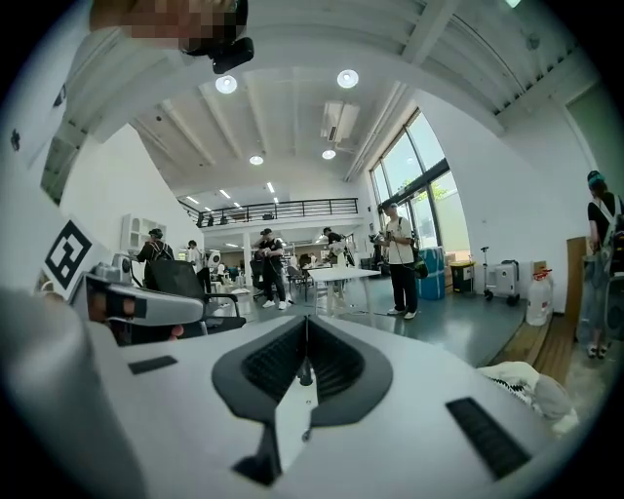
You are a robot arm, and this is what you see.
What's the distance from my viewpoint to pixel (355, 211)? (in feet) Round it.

21 ft.

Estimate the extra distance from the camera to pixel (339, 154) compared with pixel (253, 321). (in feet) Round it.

13 ft.

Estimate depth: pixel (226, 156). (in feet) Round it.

18 ft.

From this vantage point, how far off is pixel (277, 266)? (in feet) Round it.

9 ft.

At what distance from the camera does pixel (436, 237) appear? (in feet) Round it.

9 ft.

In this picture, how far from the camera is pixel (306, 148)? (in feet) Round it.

19 ft.

